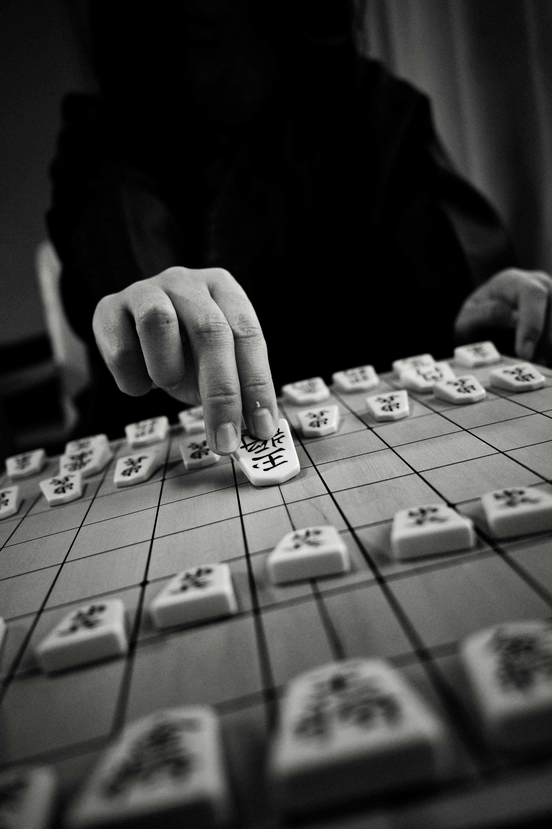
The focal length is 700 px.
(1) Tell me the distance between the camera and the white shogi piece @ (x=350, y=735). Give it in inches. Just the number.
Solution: 4.2
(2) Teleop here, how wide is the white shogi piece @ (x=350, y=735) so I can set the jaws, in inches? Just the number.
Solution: 1.0
